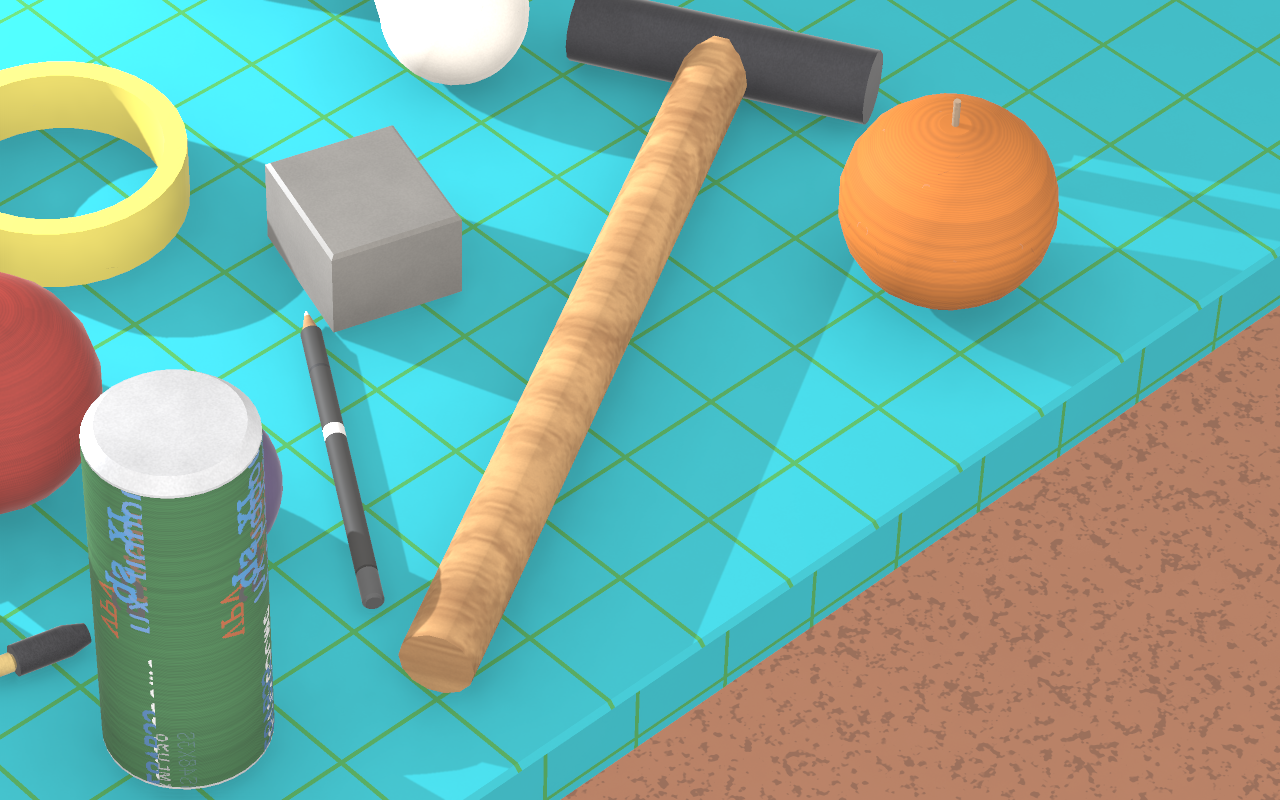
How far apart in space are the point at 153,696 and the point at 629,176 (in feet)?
1.004

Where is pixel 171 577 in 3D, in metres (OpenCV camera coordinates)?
(-0.137, 0.052, 1.409)

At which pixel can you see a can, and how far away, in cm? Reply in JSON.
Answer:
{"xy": [179, 577], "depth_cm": 140.9}

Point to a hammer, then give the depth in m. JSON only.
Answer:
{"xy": [617, 284], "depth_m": 1.613}

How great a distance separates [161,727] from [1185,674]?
99.2 centimetres

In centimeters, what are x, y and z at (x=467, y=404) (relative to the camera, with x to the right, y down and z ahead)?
(-5.7, 0.2, 160.5)

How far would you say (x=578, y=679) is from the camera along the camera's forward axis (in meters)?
1.515

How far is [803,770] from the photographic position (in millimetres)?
2305

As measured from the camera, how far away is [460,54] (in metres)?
1.693

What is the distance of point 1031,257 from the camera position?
5.301ft

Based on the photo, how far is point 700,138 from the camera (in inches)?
65.81

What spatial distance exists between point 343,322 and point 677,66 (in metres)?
0.170

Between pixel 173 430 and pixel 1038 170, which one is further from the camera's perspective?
pixel 1038 170

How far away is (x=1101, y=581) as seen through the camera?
2.402 meters

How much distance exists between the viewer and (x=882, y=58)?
1714mm

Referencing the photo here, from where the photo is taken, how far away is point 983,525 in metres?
2.428

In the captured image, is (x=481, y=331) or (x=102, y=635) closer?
(x=102, y=635)

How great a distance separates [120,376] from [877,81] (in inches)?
11.72

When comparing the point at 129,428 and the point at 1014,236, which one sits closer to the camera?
the point at 129,428
